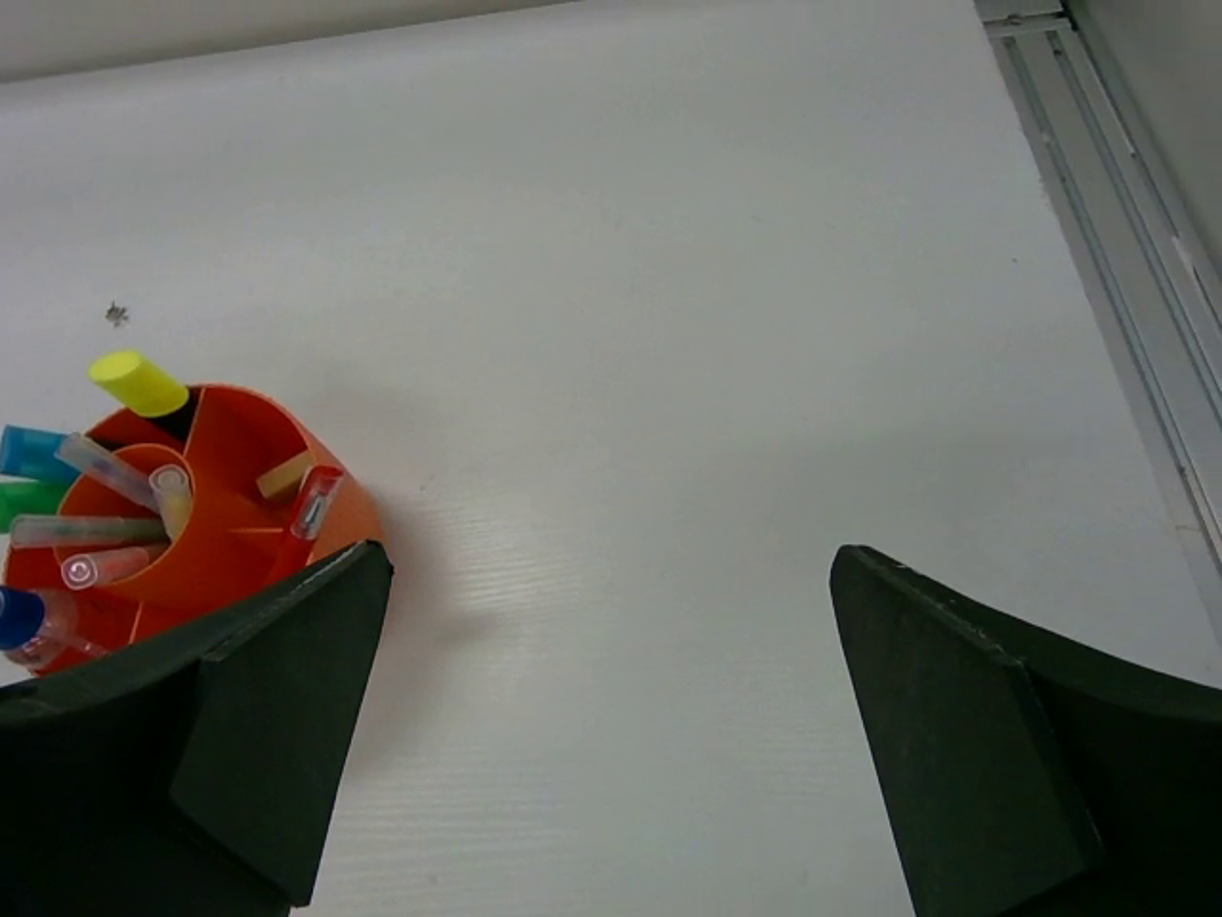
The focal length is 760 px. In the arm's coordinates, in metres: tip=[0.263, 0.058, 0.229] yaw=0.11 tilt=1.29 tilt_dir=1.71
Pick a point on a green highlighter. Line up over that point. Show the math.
Green highlighter: at (35, 497)
Where the gripper would land: (667, 701)
Gap right in the picture: about -0.273 m
Gap up in the picture: about 0.078 m
Picture right, in the arm's axes = (cos(yaw), sin(yaw)) = (cos(0.11), sin(0.11)) = (0.994, 0.110)
Picture up, in the arm's axes = (-sin(yaw), cos(yaw)) = (-0.110, 0.994)
Move = gap right * picture right + gap up * picture up = -0.273 * (0.994, 0.110) + 0.078 * (-0.110, 0.994) = (-0.280, 0.048) m
New position = tip + move = (0.263, 0.058) + (-0.280, 0.048) = (-0.017, 0.106) m
Distance to move = sqrt((-0.280)^2 + 0.048^2) = 0.284 m
Lined up before moving (within 0.02 m)? 0.284 >= 0.02, so no
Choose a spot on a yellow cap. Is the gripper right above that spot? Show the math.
Yellow cap: at (138, 383)
Where the gripper would land: (667, 701)
Gap right in the picture: about -0.214 m
Gap up in the picture: about 0.118 m
Picture right, in the arm's axes = (cos(yaw), sin(yaw)) = (cos(0.11), sin(0.11)) = (0.994, 0.110)
Picture up, in the arm's axes = (-sin(yaw), cos(yaw)) = (-0.110, 0.994)
Move = gap right * picture right + gap up * picture up = -0.214 * (0.994, 0.110) + 0.118 * (-0.110, 0.994) = (-0.226, 0.094) m
New position = tip + move = (0.263, 0.058) + (-0.226, 0.094) = (0.037, 0.152) m
Distance to move = sqrt((-0.226)^2 + 0.094^2) = 0.245 m
Lined up (within 0.02 m)? 0.245 >= 0.02, so no
